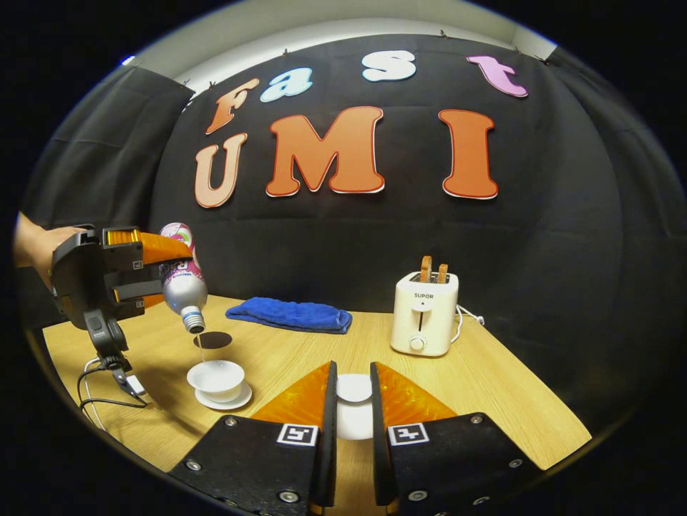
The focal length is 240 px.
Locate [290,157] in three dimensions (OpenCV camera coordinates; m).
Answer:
(-0.169, -0.358, 0.641)

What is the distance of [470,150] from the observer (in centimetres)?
46.0

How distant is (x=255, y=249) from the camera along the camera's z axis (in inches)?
28.80

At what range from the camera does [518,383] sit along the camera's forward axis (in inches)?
9.21

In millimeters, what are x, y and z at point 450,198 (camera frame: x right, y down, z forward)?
(270, -172, 518)

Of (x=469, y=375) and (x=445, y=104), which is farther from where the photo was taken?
(x=445, y=104)

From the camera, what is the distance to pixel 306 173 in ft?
2.077

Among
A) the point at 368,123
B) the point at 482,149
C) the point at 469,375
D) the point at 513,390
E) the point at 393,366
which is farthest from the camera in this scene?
the point at 368,123

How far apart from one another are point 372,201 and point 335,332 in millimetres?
396

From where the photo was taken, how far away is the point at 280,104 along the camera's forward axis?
629 millimetres

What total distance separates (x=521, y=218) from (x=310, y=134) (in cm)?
66.2

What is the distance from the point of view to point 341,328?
544 millimetres

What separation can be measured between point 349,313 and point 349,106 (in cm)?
71.8

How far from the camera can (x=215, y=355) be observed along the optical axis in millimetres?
377

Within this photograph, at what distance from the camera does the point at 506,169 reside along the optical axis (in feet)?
1.428

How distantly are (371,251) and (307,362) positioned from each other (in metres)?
0.370

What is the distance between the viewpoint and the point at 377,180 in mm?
569

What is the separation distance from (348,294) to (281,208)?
0.367 metres

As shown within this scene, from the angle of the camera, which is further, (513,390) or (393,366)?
(393,366)

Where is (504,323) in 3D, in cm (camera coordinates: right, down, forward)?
(46.9, 21.3, 51.7)

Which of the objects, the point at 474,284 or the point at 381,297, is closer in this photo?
the point at 474,284

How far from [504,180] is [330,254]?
21.27 inches

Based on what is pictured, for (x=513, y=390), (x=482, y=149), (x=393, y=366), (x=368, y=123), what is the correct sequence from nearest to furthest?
(x=513, y=390) < (x=393, y=366) < (x=482, y=149) < (x=368, y=123)
